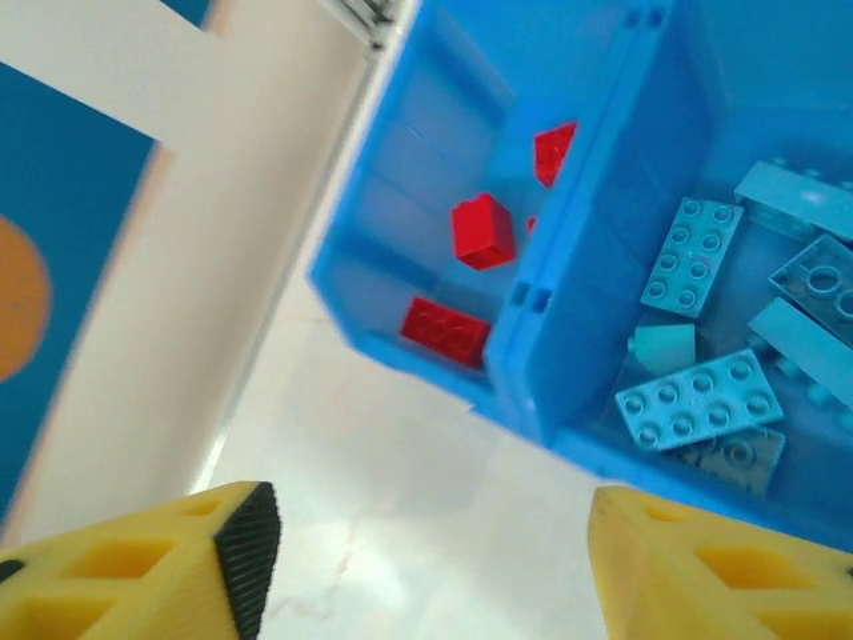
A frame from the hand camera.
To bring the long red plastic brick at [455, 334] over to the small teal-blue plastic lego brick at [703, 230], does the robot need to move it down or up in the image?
Up.
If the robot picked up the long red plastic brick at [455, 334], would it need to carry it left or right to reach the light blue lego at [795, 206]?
Right.
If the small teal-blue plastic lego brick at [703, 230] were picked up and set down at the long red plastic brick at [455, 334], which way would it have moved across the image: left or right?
Left.
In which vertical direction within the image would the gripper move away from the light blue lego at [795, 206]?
Down.
